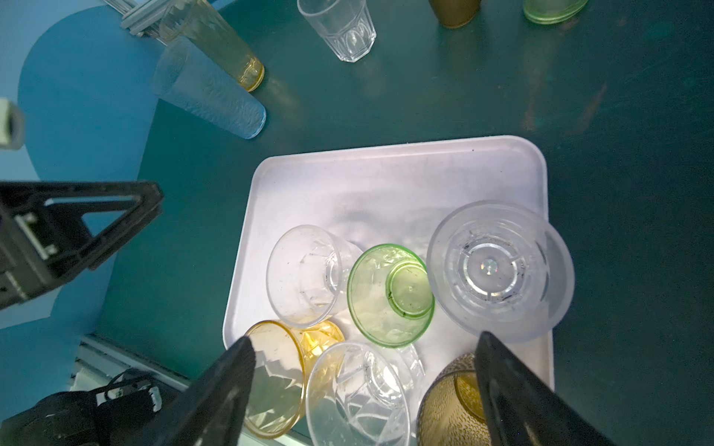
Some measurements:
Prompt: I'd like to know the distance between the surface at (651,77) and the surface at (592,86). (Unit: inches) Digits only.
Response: 1.6

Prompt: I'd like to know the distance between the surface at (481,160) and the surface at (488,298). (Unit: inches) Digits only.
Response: 5.1

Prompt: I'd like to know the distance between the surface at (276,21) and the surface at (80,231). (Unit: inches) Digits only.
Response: 19.2

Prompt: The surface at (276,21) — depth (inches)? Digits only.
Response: 19.5

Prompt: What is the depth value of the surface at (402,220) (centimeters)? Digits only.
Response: 28.9

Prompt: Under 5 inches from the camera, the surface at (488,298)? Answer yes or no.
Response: No

